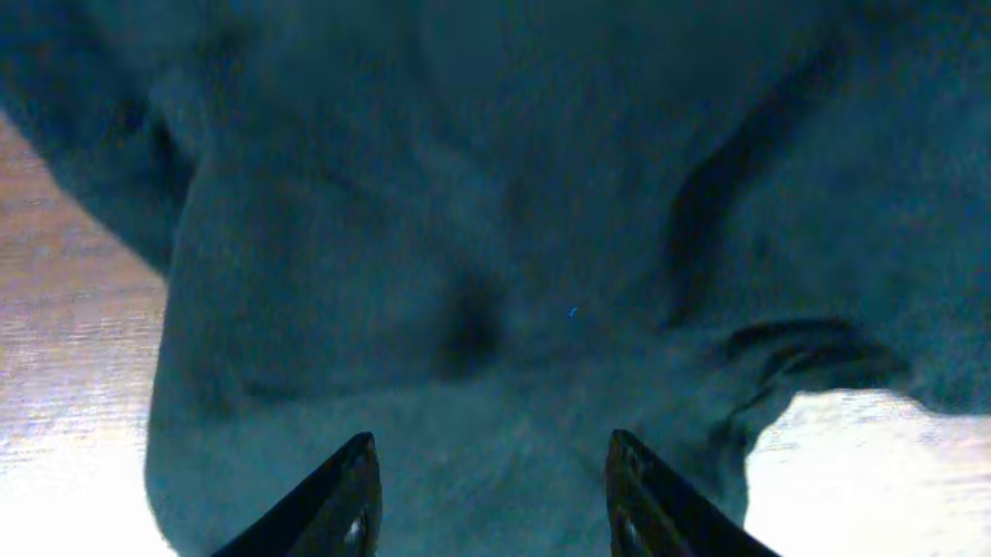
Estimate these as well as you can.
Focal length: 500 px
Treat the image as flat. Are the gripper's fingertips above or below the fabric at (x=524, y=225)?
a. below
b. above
a
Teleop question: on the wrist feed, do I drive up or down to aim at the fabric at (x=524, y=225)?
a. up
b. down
a
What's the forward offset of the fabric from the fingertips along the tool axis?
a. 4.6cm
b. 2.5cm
a
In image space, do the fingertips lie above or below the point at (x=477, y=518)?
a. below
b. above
b
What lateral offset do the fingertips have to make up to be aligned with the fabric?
0.8cm right
